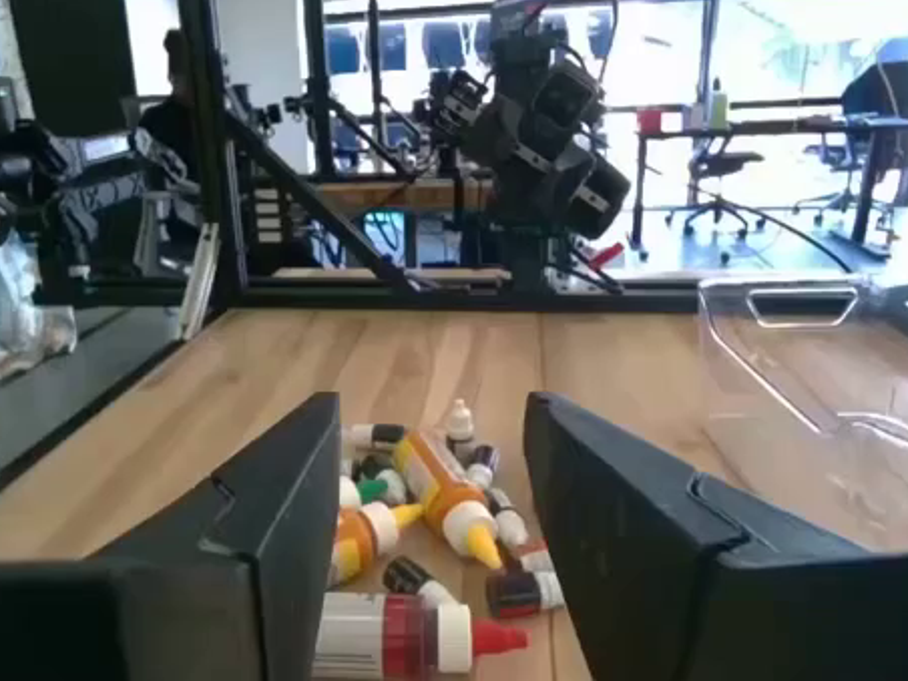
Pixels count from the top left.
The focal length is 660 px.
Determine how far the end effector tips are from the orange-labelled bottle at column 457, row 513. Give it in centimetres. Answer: The gap is 26.4 centimetres.
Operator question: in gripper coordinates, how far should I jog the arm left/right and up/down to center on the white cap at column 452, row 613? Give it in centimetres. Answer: In the gripper's frame, pointing the fingers straight at the white cap at column 452, row 613 calls for a shift of 1.9 centimetres to the right and 16.6 centimetres down.
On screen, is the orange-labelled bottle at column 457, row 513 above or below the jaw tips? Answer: The orange-labelled bottle at column 457, row 513 appears below the jaw tips in the picture.
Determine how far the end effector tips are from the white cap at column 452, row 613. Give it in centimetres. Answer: The gap is 21.0 centimetres.
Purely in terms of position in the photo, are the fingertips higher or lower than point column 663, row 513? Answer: The fingertips are higher in the photo.
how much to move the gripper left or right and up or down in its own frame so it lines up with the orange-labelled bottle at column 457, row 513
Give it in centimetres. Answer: It's 2.8 centimetres to the right and 16.9 centimetres down.
